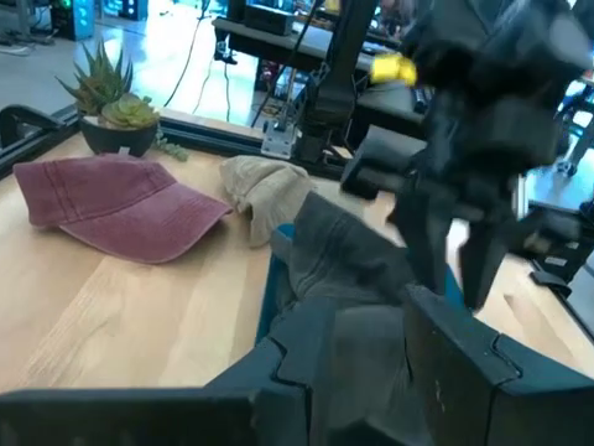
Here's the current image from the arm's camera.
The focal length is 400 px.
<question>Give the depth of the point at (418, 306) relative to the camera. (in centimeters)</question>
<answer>The point at (418, 306) has a depth from the camera of 8.9 centimeters.</answer>
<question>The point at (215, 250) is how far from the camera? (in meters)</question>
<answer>Seen from the camera, the point at (215, 250) lies at a depth of 0.462 meters.</answer>
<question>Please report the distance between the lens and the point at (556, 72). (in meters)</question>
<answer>From the viewpoint of this photo, the point at (556, 72) is 0.246 meters away.</answer>
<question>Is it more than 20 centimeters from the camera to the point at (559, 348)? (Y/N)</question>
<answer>Y</answer>
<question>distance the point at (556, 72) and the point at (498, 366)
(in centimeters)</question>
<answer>The segment joining the point at (556, 72) and the point at (498, 366) has a length of 26.0 centimeters.</answer>
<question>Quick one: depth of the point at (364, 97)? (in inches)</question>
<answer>The estimated depth of the point at (364, 97) from the camera is 44.3 inches.</answer>
